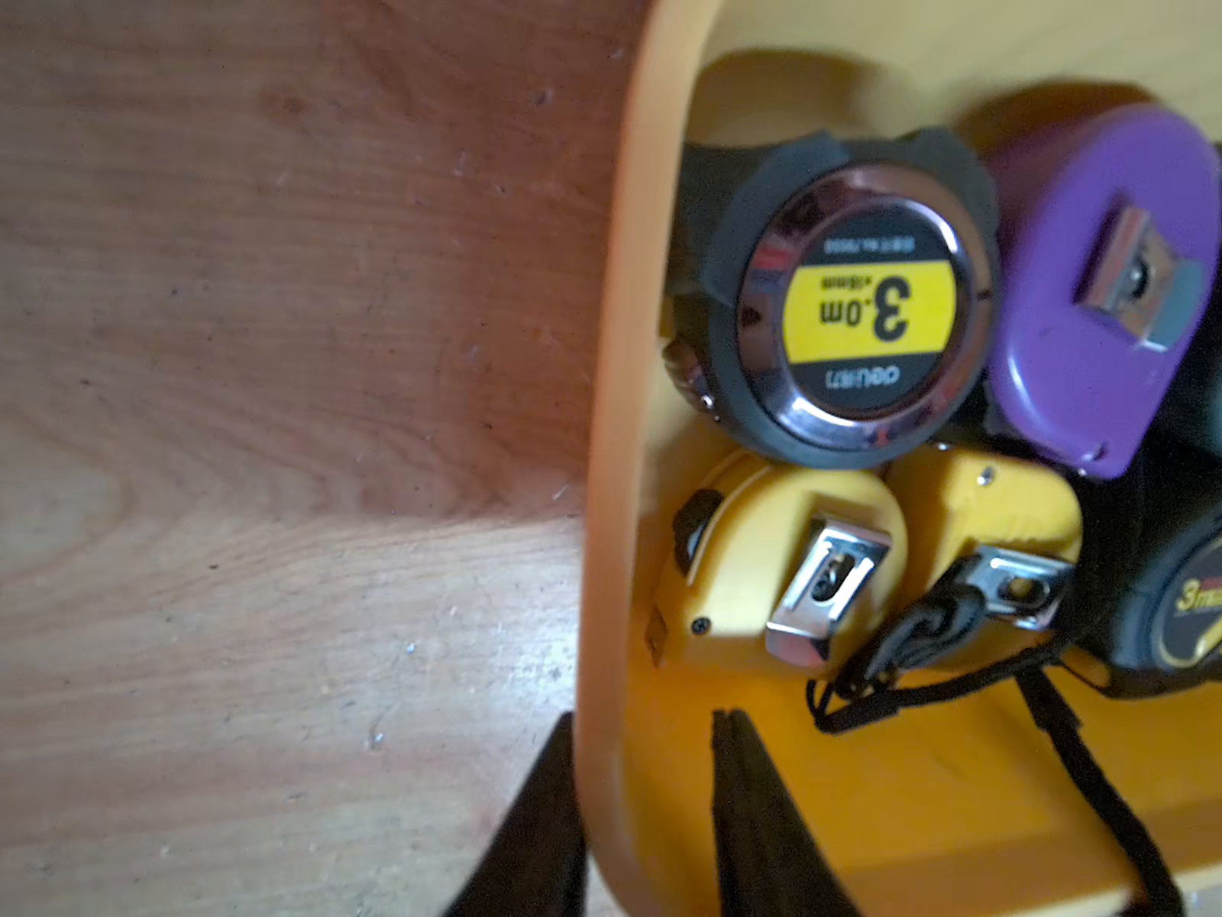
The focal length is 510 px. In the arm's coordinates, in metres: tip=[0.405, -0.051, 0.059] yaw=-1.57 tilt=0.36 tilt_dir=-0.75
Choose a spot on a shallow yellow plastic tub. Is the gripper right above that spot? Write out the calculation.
Shallow yellow plastic tub: at (948, 816)
Spot straight below the gripper: (639, 738)
Error right in the picture ≈ 0.069 m
Error up in the picture ≈ -0.030 m
Picture right, in the arm's axes = (cos(yaw), sin(yaw)) = (cos(-1.57), sin(-1.57)) = (0.001, -1.000)
Picture up, in the arm's axes = (-sin(yaw), cos(yaw)) = (1.000, 0.001)
Move = error right × picture right + error up × picture up = 0.069 × (0.001, -1.000) + (-0.030) × (1.000, 0.001) = (-0.030, -0.069) m
New position = tip + move = (0.405, -0.051) + (-0.030, -0.069) = (0.375, -0.120) m
Distance to move = √((-0.030)² + (-0.069)²) = 0.075 m
Lined up (within 0.02 m)? 0.075 ≥ 0.02, so no
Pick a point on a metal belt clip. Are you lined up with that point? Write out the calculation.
Metal belt clip: at (846, 552)
Spot straight below the gripper: (639, 738)
Error right in the picture ≈ 0.054 m
Error up in the picture ≈ 0.022 m
Picture right, in the arm's axes = (cos(yaw), sin(yaw)) = (cos(-1.57), sin(-1.57)) = (0.001, -1.000)
Picture up, in the arm's axes = (-sin(yaw), cos(yaw)) = (1.000, 0.001)
Move = error right × picture right + error up × picture up = 0.054 × (0.001, -1.000) + 0.022 × (1.000, 0.001) = (0.022, -0.054) m
New position = tip + move = (0.405, -0.051) + (0.022, -0.054) = (0.427, -0.105) m
Distance to move = √(0.022² + (-0.054)²) = 0.058 m
Lined up (within 0.02 m)? 0.058 ≥ 0.02, so no
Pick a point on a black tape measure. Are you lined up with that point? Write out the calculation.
Black tape measure: at (831, 288)
Spot straight below the gripper: (639, 738)
Error right in the picture ≈ 0.038 m
Error up in the picture ≈ 0.076 m
Picture right, in the arm's axes = (cos(yaw), sin(yaw)) = (cos(-1.57), sin(-1.57)) = (0.001, -1.000)
Picture up, in the arm's axes = (-sin(yaw), cos(yaw)) = (1.000, 0.001)
Move = error right × picture right + error up × picture up = 0.038 × (0.001, -1.000) + 0.076 × (1.000, 0.001) = (0.076, -0.038) m
New position = tip + move = (0.405, -0.051) + (0.076, -0.038) = (0.481, -0.089) m
Distance to move = √(0.076² + (-0.038)²) = 0.085 m
Lined up (within 0.02 m)? 0.085 ≥ 0.02, so no
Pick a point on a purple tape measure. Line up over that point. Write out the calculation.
Purple tape measure: at (1106, 186)
Spot straight below the gripper: (639, 738)
Error right in the picture ≈ 0.103 m
Error up in the picture ≈ 0.096 m
Picture right, in the arm's axes = (cos(yaw), sin(yaw)) = (cos(-1.57), sin(-1.57)) = (0.001, -1.000)
Picture up, in the arm's axes = (-sin(yaw), cos(yaw)) = (1.000, 0.001)
Move = error right × picture right + error up × picture up = 0.103 × (0.001, -1.000) + 0.096 × (1.000, 0.001) = (0.096, -0.103) m
New position = tip + move = (0.405, -0.051) + (0.096, -0.103) = (0.501, -0.154) m
Distance to move = √(0.096² + (-0.103)²) = 0.141 m
Lined up before moving (within 0.02 m)? 0.141 ≥ 0.02, so no
